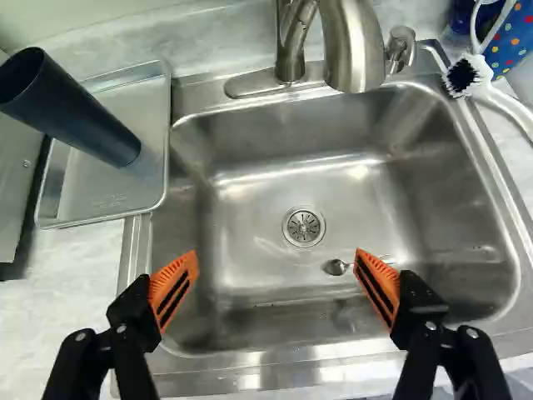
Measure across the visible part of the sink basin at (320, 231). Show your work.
Real size ≈ 46.3 cm
Endpoints: (299, 92), (343, 381)
Size in pixels = sqrt((343 - 299)^2 + (381 - 92)^2) = 292 px
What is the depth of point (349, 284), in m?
0.452
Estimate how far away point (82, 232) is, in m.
0.377
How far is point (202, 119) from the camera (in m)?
0.401
